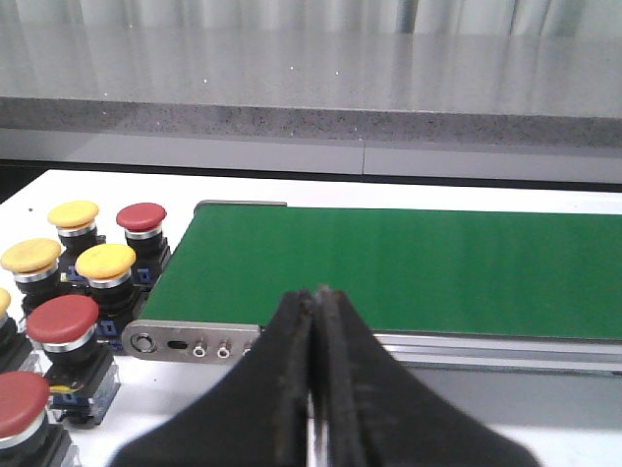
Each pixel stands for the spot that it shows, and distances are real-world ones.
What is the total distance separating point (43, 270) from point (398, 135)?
0.408 meters

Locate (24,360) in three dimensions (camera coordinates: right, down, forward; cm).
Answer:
(-18.7, 8.2, 32.1)

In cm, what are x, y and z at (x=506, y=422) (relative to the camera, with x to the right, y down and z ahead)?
(12.4, 11.9, 31.3)

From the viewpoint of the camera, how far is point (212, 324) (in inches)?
11.15

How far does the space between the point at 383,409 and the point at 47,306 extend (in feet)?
0.906

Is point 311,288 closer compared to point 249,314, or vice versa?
point 249,314

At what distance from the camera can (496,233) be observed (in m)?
0.376

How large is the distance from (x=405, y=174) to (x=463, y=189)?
0.074 meters

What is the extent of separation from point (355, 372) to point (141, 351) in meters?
0.241

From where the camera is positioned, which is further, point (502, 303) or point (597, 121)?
point (597, 121)

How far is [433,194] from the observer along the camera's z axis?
59.5 centimetres

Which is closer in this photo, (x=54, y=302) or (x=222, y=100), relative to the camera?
(x=54, y=302)

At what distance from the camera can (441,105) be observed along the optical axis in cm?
58.3

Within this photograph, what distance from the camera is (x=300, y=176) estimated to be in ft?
2.089

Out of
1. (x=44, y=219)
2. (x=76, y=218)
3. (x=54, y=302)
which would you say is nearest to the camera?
(x=54, y=302)

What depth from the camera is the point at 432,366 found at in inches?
11.49

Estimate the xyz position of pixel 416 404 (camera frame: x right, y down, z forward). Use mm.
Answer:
(15, 25, 71)

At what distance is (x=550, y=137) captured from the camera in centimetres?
56.2

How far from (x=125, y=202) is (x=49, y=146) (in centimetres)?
16.9

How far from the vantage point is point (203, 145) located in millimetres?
622

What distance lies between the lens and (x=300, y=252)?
1.156 ft

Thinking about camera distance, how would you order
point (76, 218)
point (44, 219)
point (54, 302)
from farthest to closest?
1. point (44, 219)
2. point (76, 218)
3. point (54, 302)

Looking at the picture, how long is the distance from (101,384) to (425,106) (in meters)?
0.456
